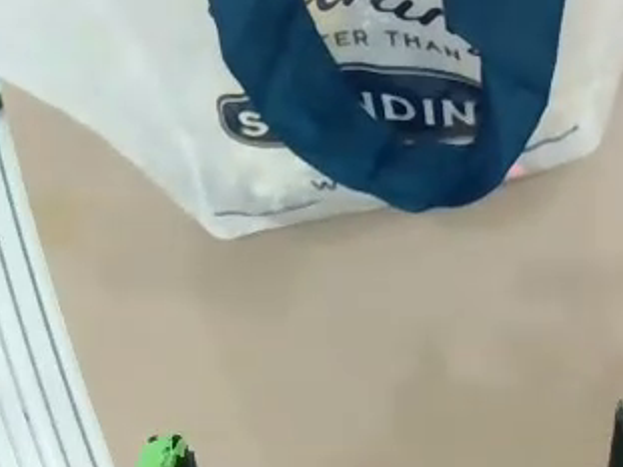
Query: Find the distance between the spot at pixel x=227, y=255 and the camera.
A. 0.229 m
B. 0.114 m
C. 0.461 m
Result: C
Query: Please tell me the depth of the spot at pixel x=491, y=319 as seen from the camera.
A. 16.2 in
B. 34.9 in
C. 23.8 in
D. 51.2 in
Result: A
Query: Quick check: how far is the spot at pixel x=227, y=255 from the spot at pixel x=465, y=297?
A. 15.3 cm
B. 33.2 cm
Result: A
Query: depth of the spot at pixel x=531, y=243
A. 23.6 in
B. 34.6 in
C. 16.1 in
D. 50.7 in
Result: C
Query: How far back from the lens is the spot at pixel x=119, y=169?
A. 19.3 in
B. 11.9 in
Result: A
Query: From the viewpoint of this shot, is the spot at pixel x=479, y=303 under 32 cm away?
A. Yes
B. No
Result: B
